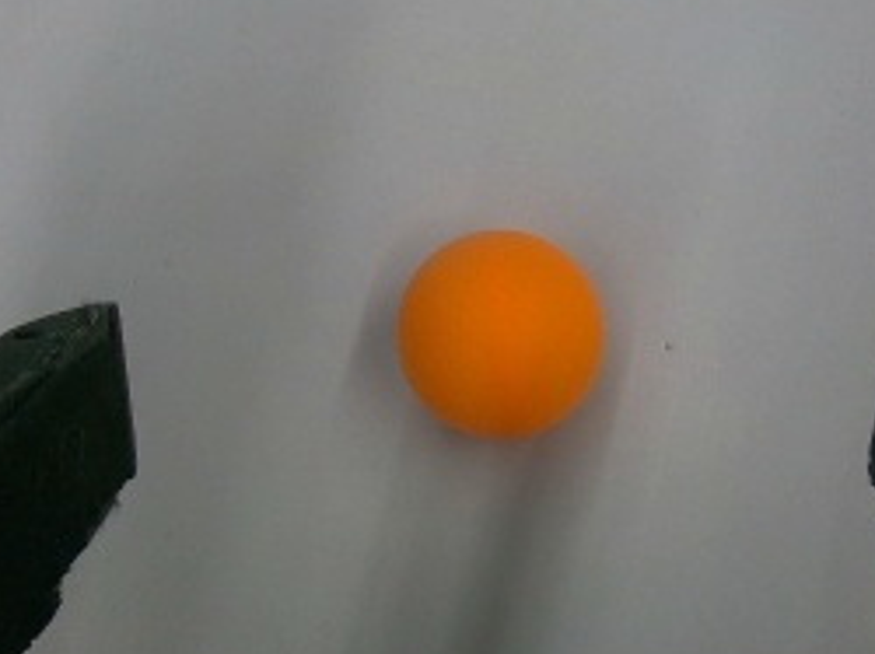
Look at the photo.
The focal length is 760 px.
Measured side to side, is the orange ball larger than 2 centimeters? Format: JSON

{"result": true}

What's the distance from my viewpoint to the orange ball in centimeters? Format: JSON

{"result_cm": 13.8}

